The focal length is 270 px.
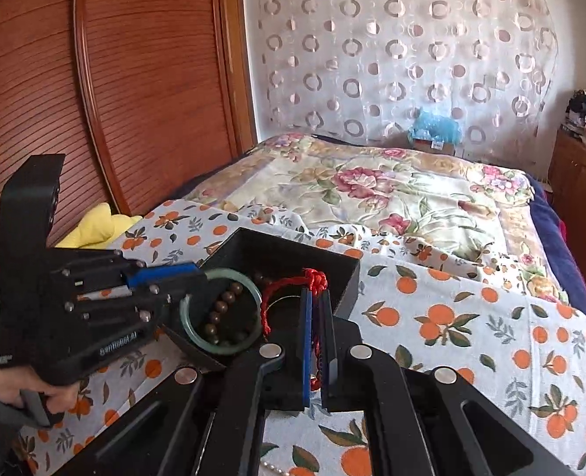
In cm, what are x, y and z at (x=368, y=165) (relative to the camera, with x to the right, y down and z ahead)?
(33.9, -32.9, 116.0)

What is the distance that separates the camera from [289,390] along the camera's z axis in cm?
6.8

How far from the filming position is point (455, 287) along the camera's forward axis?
0.238m

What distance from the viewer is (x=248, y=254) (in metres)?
0.276

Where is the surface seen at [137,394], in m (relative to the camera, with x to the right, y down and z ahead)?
(-0.149, 0.145, 0.190)

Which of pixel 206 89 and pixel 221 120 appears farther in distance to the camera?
pixel 221 120

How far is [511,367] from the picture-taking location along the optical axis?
0.518 feet

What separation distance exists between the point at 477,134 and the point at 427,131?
38.3 cm

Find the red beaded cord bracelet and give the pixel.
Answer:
(292, 286)

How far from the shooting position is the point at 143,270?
17.8 centimetres

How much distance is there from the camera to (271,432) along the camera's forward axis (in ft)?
0.538

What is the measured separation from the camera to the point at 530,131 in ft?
3.984

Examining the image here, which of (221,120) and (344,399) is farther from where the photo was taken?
(221,120)

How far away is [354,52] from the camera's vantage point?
61.36 inches

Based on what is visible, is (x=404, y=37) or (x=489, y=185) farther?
(x=404, y=37)

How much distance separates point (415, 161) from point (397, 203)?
39.5 centimetres

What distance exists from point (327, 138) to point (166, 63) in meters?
0.963

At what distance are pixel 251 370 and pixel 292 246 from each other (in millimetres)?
175
